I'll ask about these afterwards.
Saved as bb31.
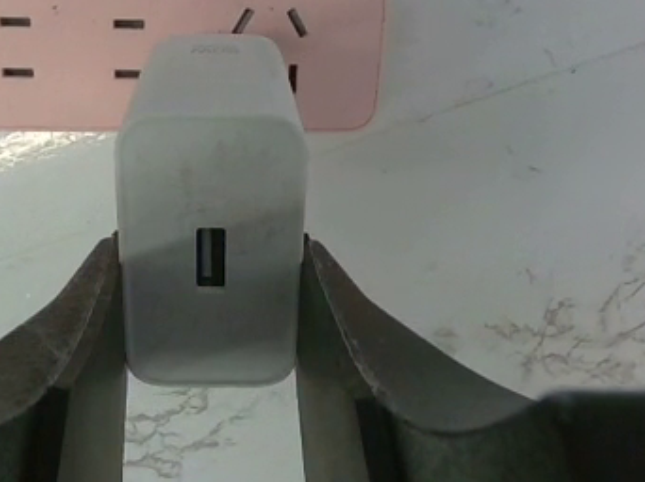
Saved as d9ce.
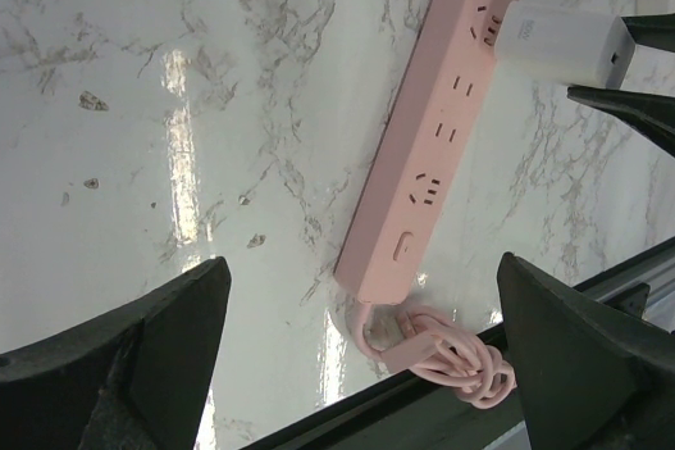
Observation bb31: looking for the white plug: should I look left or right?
left
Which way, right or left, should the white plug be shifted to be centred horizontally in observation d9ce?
left
